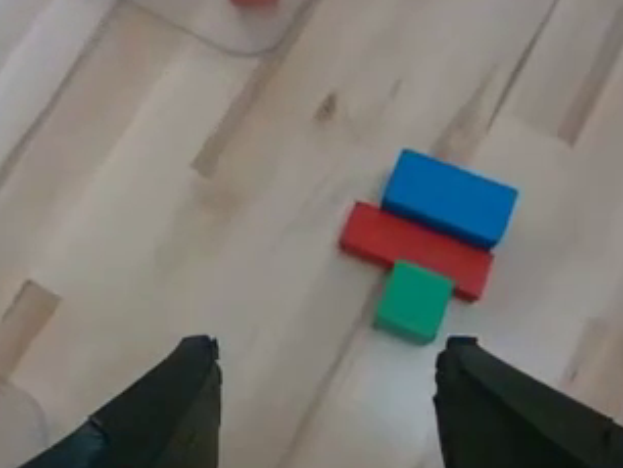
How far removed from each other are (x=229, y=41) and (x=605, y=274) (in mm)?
238

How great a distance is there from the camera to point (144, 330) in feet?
1.099

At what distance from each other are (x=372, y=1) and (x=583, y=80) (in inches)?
4.92

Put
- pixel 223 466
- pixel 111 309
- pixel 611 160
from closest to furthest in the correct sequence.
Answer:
1. pixel 223 466
2. pixel 111 309
3. pixel 611 160

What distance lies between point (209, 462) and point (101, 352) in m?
0.258

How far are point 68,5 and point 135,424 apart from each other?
14.73 inches

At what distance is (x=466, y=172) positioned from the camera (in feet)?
1.078

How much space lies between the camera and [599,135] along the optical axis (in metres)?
0.365

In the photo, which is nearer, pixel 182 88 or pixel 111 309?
pixel 111 309

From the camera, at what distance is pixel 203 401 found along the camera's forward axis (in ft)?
0.281

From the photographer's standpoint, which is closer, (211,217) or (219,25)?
(211,217)

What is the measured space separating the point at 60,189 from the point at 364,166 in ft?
0.546

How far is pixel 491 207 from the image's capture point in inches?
12.73

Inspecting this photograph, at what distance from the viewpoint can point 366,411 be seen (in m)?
0.325

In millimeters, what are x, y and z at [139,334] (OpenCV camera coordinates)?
(-89, 52, 334)

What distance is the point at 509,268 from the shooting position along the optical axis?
1.130 feet

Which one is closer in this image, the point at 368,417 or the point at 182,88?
the point at 368,417

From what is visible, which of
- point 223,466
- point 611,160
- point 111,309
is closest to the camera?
point 223,466

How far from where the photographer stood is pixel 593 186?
1.170 feet

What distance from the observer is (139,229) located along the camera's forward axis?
35.0cm

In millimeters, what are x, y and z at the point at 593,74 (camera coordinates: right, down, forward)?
(154, -87, 375)

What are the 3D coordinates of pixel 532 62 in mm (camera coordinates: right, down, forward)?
(122, -95, 377)

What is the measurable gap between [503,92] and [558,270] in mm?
102
